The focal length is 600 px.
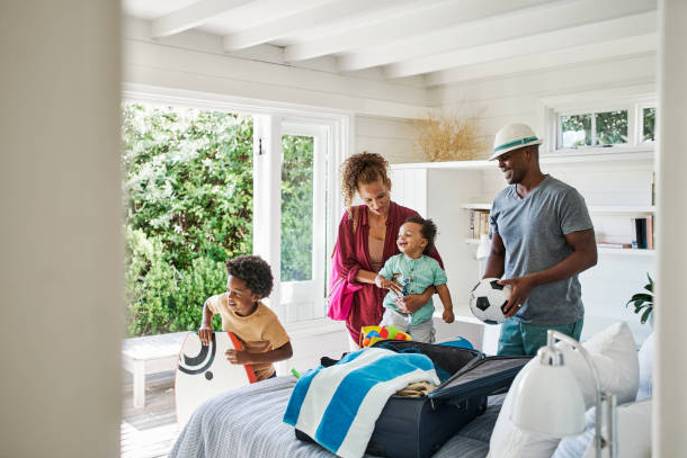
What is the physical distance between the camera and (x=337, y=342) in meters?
4.73

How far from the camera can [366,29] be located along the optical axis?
3.70m

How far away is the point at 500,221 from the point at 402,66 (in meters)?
2.34

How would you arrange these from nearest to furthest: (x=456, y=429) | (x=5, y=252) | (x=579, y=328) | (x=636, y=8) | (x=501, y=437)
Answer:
(x=5, y=252), (x=501, y=437), (x=456, y=429), (x=579, y=328), (x=636, y=8)

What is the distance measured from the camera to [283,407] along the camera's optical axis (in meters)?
2.16

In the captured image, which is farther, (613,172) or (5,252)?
(613,172)

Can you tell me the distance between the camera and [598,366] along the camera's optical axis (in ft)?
4.98

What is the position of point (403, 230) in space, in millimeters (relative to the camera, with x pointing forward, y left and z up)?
(3115, -314, -6)

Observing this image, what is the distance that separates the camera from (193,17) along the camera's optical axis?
10.6 ft

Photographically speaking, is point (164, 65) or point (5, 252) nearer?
point (5, 252)

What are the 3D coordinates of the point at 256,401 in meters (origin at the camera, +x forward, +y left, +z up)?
(2.25, 0.33, -0.65)

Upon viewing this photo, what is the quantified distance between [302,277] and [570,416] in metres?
3.58

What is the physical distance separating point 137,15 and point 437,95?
2.67 m

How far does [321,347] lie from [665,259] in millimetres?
3870

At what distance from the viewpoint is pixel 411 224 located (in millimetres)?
3102

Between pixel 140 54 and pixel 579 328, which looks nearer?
pixel 579 328

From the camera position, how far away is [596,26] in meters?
3.60

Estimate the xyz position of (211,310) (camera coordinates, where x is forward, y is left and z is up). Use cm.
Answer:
(309, 69, -42)

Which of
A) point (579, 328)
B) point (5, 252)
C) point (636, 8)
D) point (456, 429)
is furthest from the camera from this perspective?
point (636, 8)

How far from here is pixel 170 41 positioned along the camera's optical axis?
3.68m

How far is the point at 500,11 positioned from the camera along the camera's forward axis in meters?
3.16

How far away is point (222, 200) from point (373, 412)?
566 cm

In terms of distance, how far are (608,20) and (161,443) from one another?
11.8 feet
